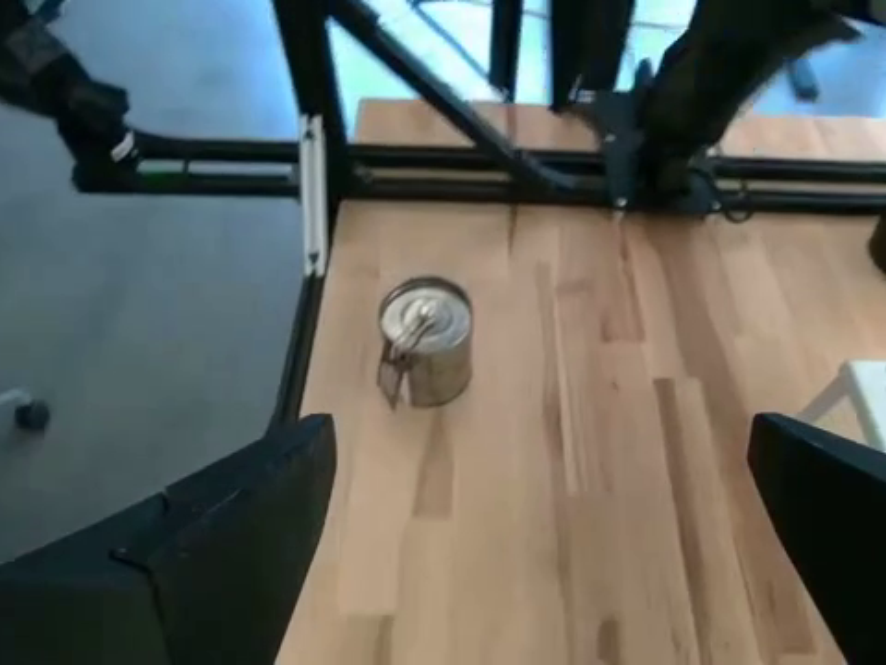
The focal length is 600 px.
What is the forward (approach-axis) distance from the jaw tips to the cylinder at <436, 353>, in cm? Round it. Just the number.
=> 34
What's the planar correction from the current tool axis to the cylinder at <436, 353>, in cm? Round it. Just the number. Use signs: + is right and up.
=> (-6, -12)
